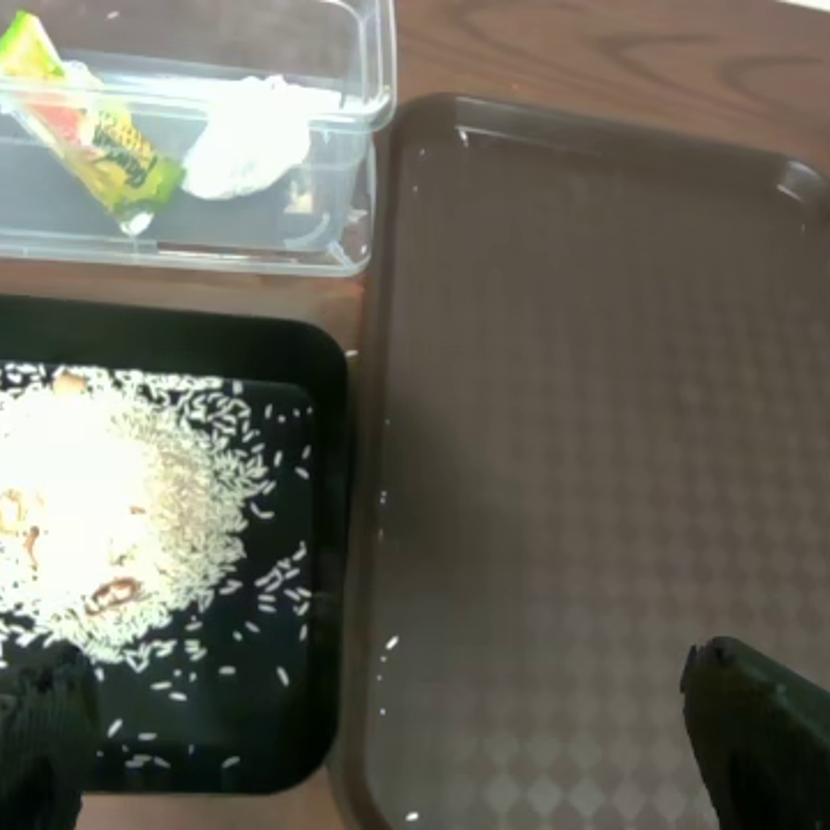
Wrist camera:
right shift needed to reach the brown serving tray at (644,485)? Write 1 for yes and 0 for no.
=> 1
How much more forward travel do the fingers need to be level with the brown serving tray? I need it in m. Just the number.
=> 0.242
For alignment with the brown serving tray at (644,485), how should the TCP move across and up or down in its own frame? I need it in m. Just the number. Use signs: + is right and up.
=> (0.126, -0.119)
